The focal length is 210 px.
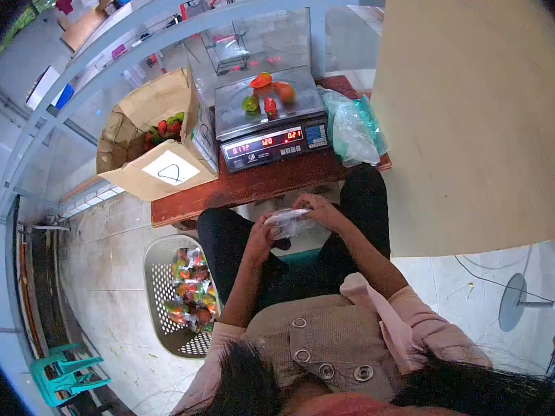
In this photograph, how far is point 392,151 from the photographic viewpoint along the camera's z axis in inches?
25.17

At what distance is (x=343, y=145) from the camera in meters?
0.60

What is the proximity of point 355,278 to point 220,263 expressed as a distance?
364 mm

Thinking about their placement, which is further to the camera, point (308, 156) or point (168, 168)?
point (308, 156)

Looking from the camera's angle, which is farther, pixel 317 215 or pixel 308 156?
pixel 308 156

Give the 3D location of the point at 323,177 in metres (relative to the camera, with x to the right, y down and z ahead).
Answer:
(0.139, -0.095, 0.640)

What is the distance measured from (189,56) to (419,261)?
4.12m

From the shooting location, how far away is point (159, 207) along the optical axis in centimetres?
69.9

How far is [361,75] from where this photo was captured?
3.818ft

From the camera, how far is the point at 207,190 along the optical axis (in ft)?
2.28

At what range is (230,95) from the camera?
0.64m

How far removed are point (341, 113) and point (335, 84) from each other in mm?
212

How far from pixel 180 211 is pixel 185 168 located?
19.6 cm

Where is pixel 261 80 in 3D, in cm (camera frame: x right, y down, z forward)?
(-5.4, -40.4, 58.8)

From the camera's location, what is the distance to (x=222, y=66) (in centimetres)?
320.8

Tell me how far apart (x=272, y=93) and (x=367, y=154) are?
1.170 ft

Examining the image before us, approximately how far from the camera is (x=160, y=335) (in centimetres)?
63.9

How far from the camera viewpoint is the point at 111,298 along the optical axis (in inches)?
42.83

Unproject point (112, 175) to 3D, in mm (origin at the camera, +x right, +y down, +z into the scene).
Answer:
(-467, -88, 464)

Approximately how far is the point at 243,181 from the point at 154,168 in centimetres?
28.6
